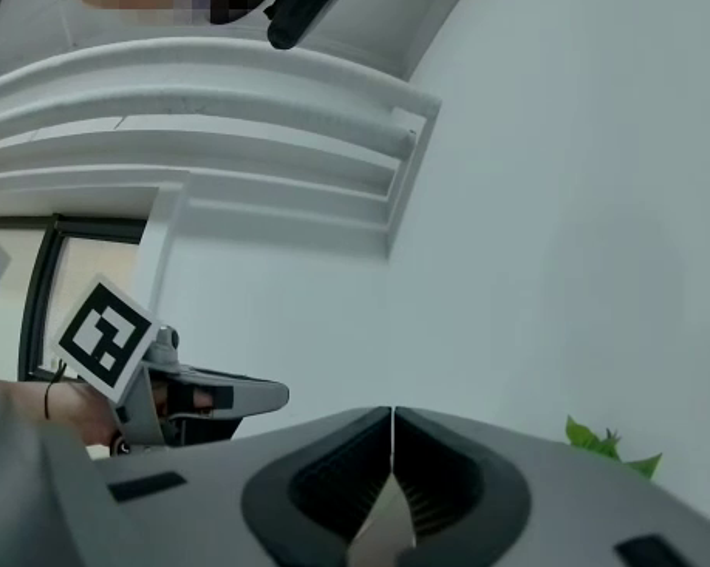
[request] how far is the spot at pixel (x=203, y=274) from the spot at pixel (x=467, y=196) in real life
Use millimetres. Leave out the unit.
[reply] 936
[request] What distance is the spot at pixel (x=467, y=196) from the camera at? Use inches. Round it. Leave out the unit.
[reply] 22
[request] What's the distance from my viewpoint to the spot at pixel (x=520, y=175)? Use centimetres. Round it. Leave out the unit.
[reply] 40
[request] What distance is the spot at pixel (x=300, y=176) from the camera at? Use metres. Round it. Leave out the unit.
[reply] 1.10
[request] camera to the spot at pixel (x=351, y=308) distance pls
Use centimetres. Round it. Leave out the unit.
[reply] 98
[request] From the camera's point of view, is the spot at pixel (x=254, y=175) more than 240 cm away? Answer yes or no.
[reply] No.
